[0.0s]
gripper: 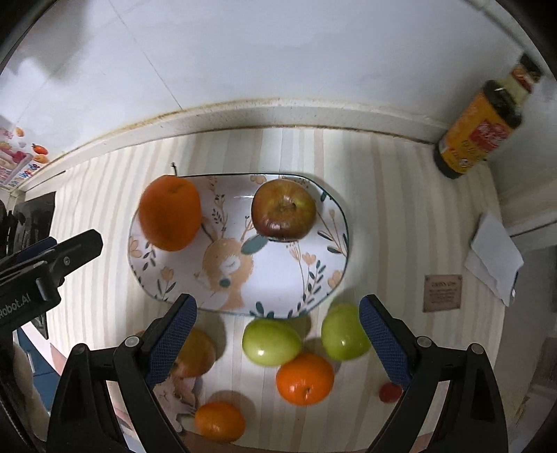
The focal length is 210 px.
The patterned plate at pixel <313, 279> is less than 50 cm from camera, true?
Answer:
yes
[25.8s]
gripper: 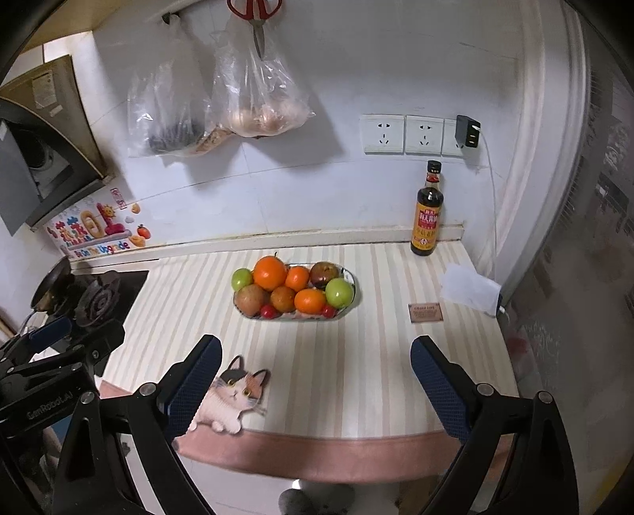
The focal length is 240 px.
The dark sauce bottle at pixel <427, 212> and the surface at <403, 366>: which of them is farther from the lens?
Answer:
the dark sauce bottle at pixel <427, 212>
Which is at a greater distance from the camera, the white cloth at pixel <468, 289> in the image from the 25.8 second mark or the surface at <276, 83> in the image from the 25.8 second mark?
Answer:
the white cloth at pixel <468, 289> in the image from the 25.8 second mark
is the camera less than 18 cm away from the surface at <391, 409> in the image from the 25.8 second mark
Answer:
no
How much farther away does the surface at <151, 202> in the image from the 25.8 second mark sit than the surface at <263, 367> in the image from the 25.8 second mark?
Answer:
14.2 cm
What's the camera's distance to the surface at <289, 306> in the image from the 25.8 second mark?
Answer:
49.4 cm
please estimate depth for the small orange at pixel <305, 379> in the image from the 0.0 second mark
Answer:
17.7 cm
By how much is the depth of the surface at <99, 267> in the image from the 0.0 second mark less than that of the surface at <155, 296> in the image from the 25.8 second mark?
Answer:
34.1 cm
